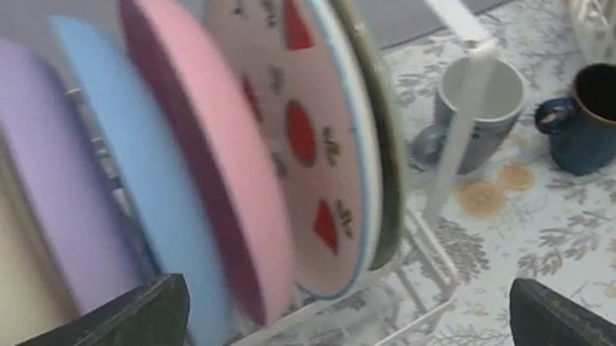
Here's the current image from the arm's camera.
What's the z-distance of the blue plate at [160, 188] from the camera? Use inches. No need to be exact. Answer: 10 inches
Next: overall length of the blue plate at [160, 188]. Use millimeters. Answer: 161 millimeters
